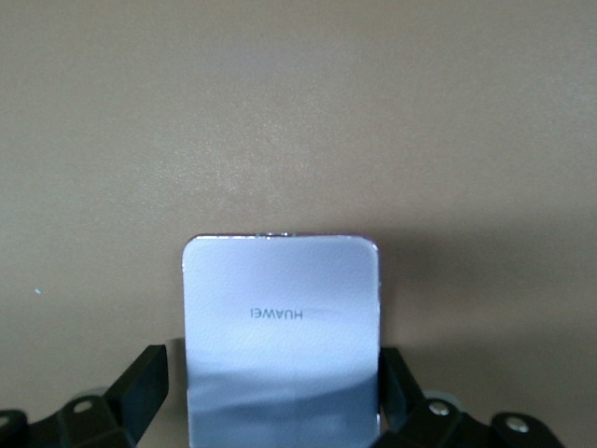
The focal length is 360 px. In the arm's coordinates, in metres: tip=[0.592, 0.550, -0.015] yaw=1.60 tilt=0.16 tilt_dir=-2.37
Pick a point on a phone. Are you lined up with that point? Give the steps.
Phone: pixel (281, 341)
Going straight down, the gripper lands at: (277, 356)
Gap right in the image: about 0.006 m
Gap up in the image: about 0.017 m
Image right, in the arm's axes = (cos(yaw), sin(yaw)) = (cos(1.60), sin(1.60)) = (-0.029, 1.000)
Image up, in the arm's axes = (-sin(yaw), cos(yaw)) = (-1.000, -0.029)
Move = gap right * image right + gap up * image up = 0.006 * (-0.029, 1.000) + 0.017 * (-1.000, -0.029) = (-0.017, 0.006) m
New position = tip + move = (0.592, 0.550) + (-0.017, 0.006) = (0.575, 0.556) m
Distance to move = sqrt((-0.017)^2 + 0.006^2) = 0.018 m
Lined up (within 0.02 m)? 0.018 < 0.02, so yes
